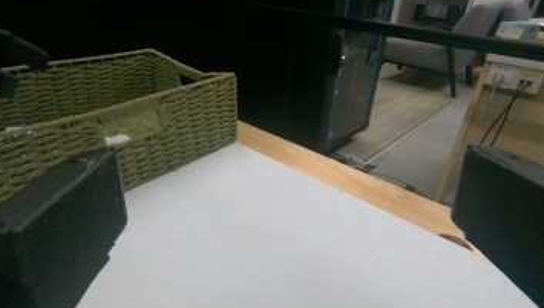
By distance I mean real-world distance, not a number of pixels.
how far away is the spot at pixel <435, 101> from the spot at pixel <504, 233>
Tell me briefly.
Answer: Roughly 10 feet.
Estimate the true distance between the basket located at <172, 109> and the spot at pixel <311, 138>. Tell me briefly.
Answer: Around 4 feet.
